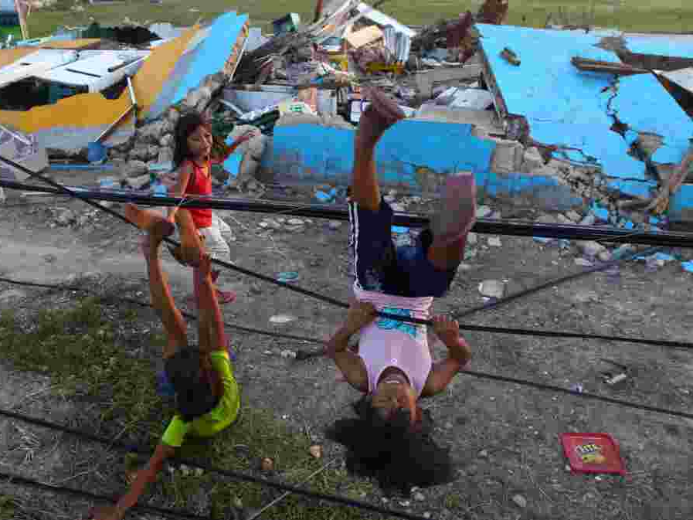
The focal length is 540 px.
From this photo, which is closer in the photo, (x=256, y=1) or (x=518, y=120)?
(x=518, y=120)

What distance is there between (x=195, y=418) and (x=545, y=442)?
95.6 inches

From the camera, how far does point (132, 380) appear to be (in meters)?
4.02

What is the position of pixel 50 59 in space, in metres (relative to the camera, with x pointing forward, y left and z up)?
(9.96, 5.56, 3.76)

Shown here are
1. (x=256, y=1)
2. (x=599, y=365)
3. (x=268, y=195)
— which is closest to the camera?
(x=599, y=365)

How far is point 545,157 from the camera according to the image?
7.26m

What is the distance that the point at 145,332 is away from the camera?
4.57 m

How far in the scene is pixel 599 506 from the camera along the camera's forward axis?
11.1 ft

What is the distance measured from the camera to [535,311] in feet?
17.3

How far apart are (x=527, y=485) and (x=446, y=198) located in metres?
2.45

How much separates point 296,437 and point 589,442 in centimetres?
207

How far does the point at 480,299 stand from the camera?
5.42 meters

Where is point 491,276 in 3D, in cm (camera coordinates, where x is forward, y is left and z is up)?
(582, -156, -18)

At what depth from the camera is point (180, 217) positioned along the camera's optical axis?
2736 mm

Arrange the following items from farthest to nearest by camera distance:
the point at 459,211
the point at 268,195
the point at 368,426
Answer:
the point at 268,195 > the point at 368,426 > the point at 459,211

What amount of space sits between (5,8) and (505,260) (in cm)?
2126

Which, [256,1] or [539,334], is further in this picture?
[256,1]

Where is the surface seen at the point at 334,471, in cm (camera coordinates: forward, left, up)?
(352, 8, -139)

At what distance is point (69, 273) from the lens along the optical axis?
5.60 metres

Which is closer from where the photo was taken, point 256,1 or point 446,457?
point 446,457

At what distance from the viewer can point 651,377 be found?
14.7ft

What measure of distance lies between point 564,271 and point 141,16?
21335 millimetres

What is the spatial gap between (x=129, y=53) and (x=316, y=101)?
4079 millimetres
